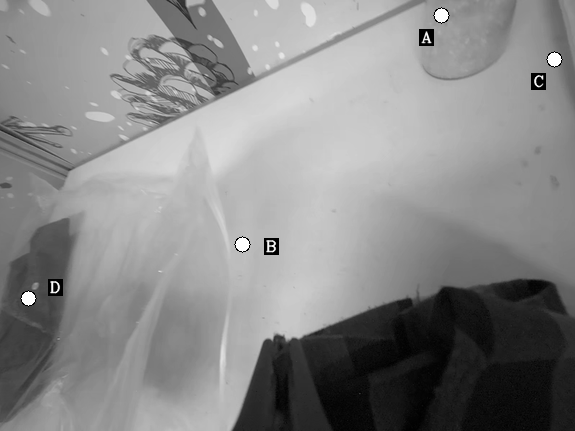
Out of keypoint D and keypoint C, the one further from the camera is keypoint D.
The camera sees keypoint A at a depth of 20.6 centimetres.
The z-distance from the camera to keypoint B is 26.8 centimetres.
